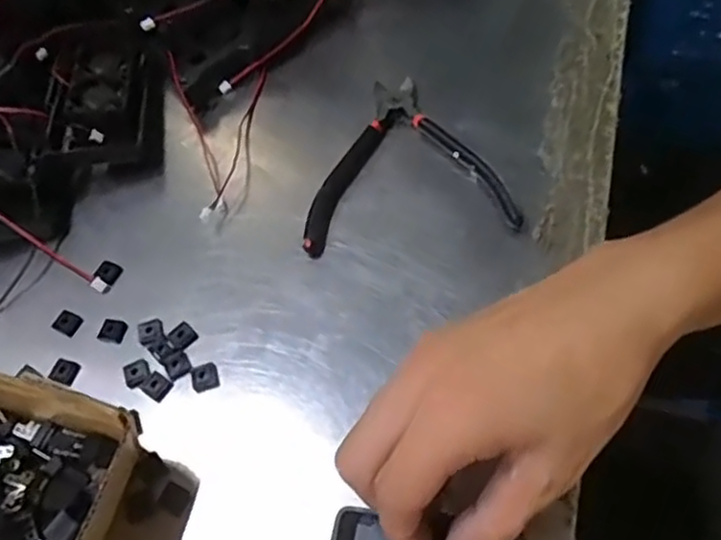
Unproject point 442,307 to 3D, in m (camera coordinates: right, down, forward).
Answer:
(0.045, 0.021, 0.375)

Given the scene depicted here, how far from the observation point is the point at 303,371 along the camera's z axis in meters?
0.37

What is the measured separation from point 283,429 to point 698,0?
3.362 ft

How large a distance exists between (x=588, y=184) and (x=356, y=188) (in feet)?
0.47

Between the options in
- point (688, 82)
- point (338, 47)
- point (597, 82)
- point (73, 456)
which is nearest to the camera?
point (73, 456)

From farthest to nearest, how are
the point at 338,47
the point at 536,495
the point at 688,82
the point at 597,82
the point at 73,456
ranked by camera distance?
the point at 688,82
the point at 338,47
the point at 597,82
the point at 73,456
the point at 536,495

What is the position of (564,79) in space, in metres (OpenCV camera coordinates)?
(0.138, -0.129, 0.460)

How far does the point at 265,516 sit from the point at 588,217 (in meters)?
0.24

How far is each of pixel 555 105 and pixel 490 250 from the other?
0.13 meters

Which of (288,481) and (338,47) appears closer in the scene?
(288,481)

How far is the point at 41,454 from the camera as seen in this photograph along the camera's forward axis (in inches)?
13.33

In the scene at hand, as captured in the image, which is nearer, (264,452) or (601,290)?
(601,290)

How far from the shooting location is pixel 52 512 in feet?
1.05

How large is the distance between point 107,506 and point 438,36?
391 millimetres

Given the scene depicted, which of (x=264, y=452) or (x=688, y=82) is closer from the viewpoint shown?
(x=264, y=452)

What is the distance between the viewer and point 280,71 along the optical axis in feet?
1.72

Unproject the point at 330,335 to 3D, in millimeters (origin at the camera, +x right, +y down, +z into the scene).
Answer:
(-17, 37, 378)

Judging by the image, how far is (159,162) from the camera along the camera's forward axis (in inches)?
18.75

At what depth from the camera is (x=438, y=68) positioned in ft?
1.61

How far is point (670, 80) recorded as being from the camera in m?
1.12

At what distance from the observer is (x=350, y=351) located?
0.37 meters

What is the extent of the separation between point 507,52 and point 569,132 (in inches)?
3.24

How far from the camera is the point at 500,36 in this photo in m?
0.48
